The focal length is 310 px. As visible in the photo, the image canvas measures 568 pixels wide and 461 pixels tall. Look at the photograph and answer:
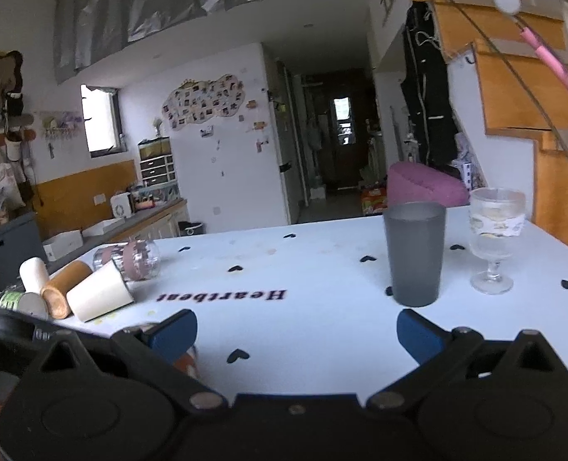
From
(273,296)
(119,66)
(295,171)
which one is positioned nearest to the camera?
(273,296)

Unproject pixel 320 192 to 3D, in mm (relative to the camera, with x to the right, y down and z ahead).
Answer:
(534, -549, 4477)

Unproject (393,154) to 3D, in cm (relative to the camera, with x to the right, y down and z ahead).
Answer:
(102.8, -72.3, 272.4)

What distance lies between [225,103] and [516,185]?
112.22 inches

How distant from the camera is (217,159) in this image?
3088 millimetres

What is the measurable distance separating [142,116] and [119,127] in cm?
33.1

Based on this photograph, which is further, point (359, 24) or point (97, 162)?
point (97, 162)

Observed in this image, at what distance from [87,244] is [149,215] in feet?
2.41

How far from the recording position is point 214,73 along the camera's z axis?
2817 millimetres

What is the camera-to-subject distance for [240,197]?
3170 mm

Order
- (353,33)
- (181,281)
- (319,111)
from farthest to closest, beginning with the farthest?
(319,111) → (353,33) → (181,281)

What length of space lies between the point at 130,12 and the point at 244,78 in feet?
4.41

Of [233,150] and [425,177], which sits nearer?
[425,177]

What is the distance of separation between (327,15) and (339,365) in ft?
8.84

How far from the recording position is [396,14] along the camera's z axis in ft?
4.07

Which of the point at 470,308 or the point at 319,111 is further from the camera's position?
the point at 319,111

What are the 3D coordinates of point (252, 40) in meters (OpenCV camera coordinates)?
(-0.323, -1.829, 2.569)

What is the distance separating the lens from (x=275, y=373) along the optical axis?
0.28 m

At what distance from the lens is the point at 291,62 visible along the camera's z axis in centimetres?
363.2

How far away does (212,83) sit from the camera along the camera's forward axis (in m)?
2.85

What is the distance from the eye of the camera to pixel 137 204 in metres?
2.86

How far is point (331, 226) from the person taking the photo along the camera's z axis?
706 millimetres

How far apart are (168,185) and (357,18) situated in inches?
97.56
